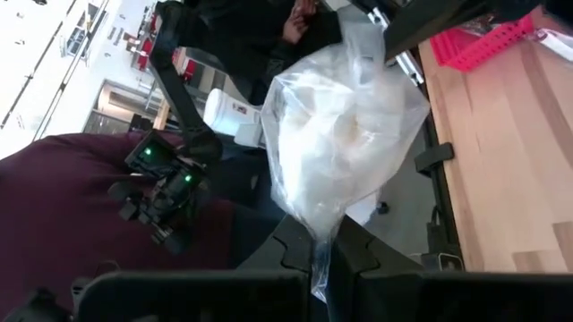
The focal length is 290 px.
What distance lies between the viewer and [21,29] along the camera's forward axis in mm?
3399

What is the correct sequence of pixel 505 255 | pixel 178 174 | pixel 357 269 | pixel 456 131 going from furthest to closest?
pixel 178 174 → pixel 456 131 → pixel 505 255 → pixel 357 269

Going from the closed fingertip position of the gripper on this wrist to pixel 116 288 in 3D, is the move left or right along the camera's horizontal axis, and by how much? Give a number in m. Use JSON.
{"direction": "left", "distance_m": 0.031}

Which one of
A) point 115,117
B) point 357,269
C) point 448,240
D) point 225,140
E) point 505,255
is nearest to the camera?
point 357,269

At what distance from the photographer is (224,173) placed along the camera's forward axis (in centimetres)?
148.9

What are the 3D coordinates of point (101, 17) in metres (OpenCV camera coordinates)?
(-2.658, -2.086, 4.136)

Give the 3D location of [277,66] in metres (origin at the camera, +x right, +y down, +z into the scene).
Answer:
(-0.022, -0.223, 0.676)

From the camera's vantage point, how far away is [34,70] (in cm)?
350.4

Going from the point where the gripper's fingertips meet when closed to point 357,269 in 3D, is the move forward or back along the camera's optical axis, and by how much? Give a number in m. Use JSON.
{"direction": "back", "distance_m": 0.049}

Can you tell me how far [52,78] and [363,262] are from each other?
15.793ft

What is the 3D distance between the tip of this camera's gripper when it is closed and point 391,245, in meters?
1.379

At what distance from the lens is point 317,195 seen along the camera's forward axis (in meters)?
0.084

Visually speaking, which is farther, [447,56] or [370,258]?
[447,56]

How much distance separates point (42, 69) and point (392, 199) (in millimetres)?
4408

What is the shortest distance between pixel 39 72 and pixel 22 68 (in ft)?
0.593

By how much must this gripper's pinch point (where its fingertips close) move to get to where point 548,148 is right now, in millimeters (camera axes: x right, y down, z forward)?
(285, -35, 216)

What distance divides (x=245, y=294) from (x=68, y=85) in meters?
4.793

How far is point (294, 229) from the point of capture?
0.260ft

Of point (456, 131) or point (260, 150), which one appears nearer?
point (456, 131)

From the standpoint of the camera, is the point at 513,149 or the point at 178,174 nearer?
the point at 513,149

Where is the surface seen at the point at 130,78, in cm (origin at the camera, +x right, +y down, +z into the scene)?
(-225.7, -121.6, 416.9)

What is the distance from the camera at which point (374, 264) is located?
0.061 meters

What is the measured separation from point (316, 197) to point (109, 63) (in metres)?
4.926

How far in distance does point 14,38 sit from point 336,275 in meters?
4.784

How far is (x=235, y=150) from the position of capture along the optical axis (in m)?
1.439

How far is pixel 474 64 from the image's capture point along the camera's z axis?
417 mm

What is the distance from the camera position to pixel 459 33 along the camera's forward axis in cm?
45.2
